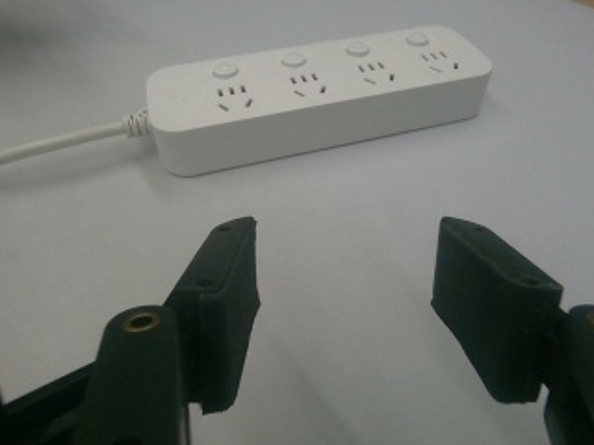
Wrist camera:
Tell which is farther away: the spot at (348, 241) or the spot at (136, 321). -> spot at (348, 241)
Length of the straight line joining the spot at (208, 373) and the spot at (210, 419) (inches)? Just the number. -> 3.4
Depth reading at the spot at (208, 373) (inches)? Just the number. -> 2.8
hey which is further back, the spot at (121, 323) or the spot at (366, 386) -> spot at (366, 386)
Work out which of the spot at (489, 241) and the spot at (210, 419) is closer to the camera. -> spot at (489, 241)
